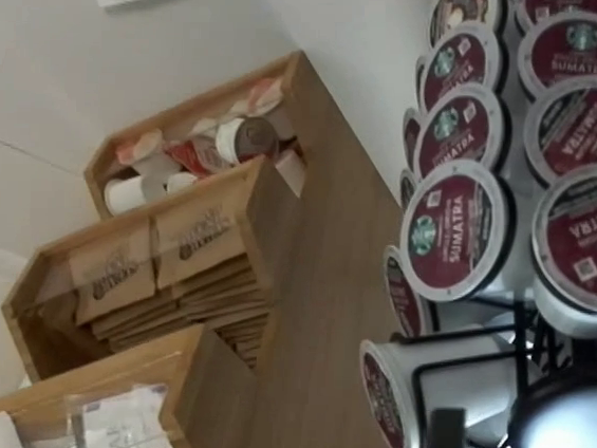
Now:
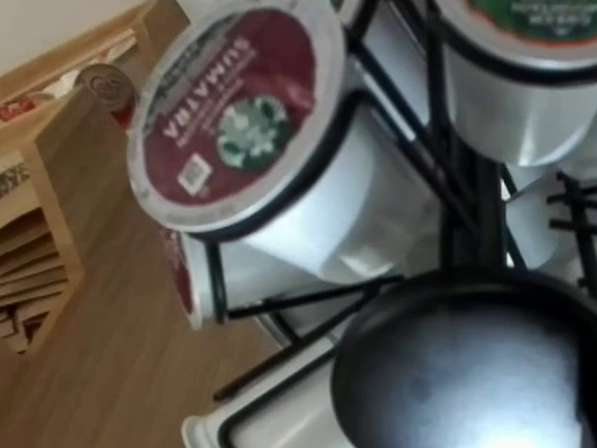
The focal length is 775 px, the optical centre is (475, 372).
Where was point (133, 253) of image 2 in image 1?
[303, 285]
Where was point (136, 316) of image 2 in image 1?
[310, 335]
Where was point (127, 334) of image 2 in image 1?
[306, 350]
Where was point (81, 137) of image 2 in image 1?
[267, 199]
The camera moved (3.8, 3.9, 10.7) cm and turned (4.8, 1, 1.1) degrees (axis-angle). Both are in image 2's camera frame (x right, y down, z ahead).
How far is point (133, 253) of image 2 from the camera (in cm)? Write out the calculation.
Same point in image 1: (303, 285)
Lens distortion: small
Corrected for the turn = (303, 285) rotated by (-4.8, -1, -1.1) degrees = (289, 353)
Shift in x = 289 - 133 = 156 px
Pixels from centre = 289 - 475 = -186 px
Depth = (focal length * move right - pixels from centre * move ahead) / shift = (775 * 3.8 - (-186) * 10.7) / 156 = (2945 - (-1990.2)) / 156 = 4935.2 / 156 = 31.6 cm
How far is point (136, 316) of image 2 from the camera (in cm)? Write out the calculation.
Same point in image 1: (310, 335)
Lens distortion: small
Corrected for the turn = (310, 335) rotated by (-4.8, -1, -1.1) degrees = (296, 403)
Shift in x = 296 - 136 = 160 px
Pixels from centre = 296 - 475 = -179 px
Depth = (focal length * move right - pixels from centre * move ahead) / shift = (775 * 3.8 - (-179) * 10.7) / 160 = (2945 - (-1915.3)) / 160 = 4860.3 / 160 = 30.4 cm
